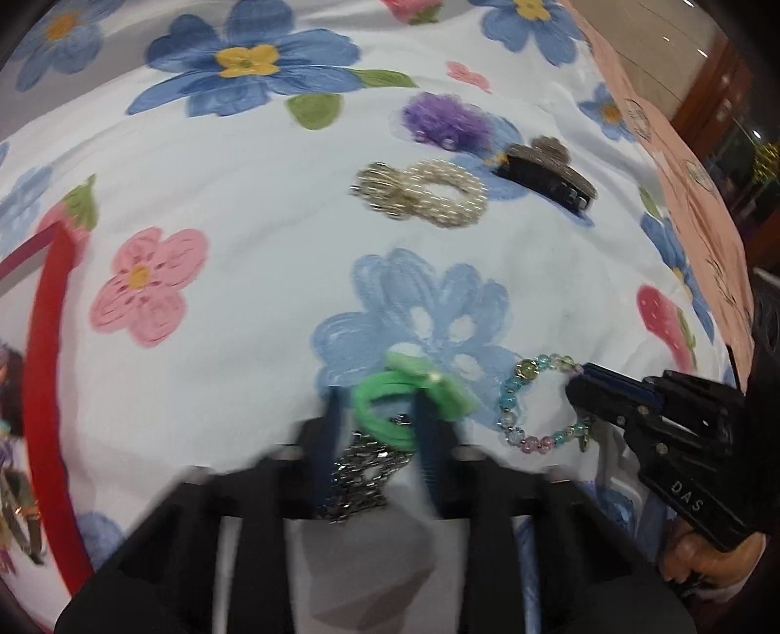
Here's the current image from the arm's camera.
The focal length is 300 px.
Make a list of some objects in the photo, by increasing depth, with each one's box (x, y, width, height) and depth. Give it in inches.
- silver chain: [320, 415, 92, 108], 4.5 in
- pearl hair tie: [351, 159, 137, 69], 6.9 in
- purple scrunchie: [402, 92, 90, 60], 8.2 in

